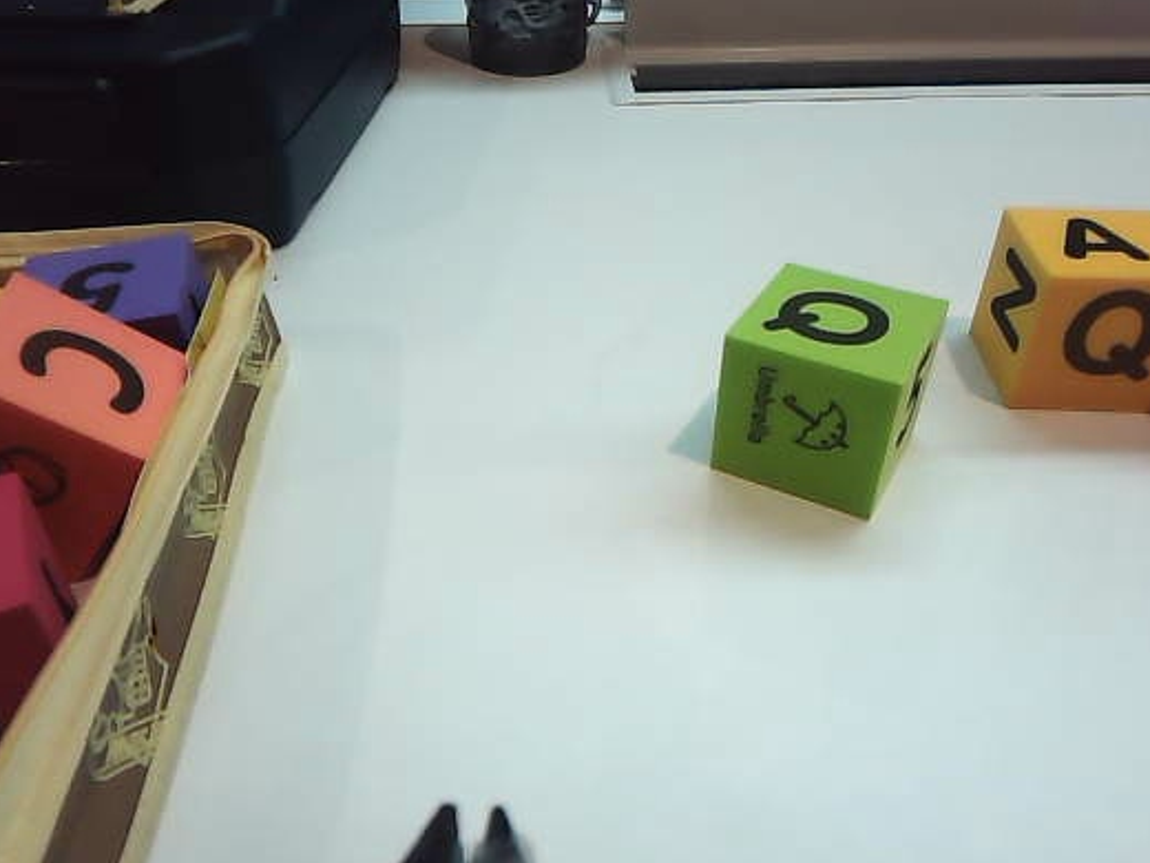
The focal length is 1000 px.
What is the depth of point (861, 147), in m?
0.523
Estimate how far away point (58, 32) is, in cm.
37.9
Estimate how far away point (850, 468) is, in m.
0.291
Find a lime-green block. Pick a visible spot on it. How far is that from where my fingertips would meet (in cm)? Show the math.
Where the fingertips would meet: pixel (469, 845), depth ≈ 9.5 cm
Lime-green block: pixel (830, 352), depth ≈ 27.9 cm
Ahead = object depth − fingertip depth = 27.9 − 9.5 = 18.4 cm
Right of the fingertips ≈ 8.2 cm
Down from the fingertips ≈ -6.3 cm
Distance = √(ahead² + right² + down²) = √(18.4² + 8.2² + (-6.3)²) = 21.1 cm
